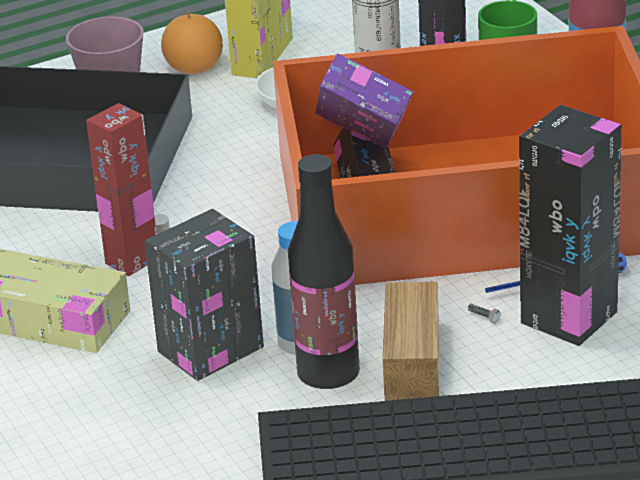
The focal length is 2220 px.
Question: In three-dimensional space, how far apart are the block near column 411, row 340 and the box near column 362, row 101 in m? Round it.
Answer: 0.3 m

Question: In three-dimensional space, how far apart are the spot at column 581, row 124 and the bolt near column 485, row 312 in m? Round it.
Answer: 0.2 m

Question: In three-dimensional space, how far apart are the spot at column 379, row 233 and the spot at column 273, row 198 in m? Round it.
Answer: 0.2 m

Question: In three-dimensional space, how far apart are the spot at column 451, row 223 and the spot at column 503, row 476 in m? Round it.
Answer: 0.3 m

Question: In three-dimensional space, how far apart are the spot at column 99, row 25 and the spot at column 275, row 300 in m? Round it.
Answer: 0.6 m

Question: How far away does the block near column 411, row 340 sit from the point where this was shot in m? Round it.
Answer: 2.1 m

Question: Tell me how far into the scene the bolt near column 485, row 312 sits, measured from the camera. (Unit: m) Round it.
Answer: 2.2 m

